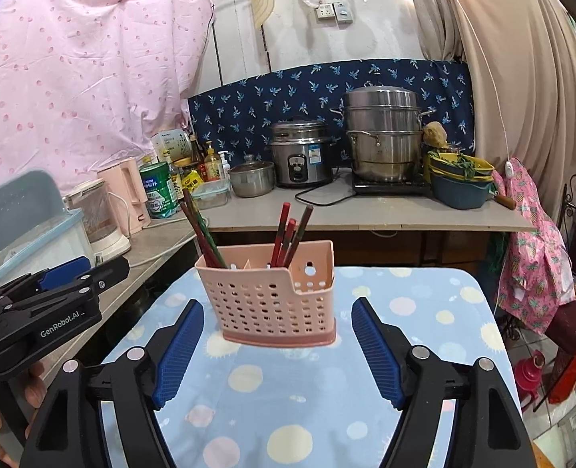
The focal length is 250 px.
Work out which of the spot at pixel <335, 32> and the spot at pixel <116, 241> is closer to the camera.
the spot at pixel <116, 241>
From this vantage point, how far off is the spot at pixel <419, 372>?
6.5 centimetres
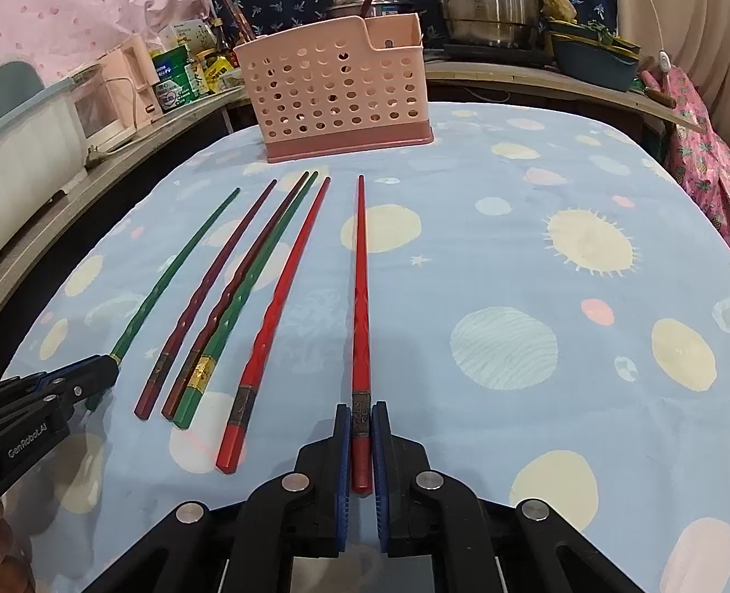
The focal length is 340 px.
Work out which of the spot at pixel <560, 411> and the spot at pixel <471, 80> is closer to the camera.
the spot at pixel <560, 411>
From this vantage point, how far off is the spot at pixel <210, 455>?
12.6 centimetres
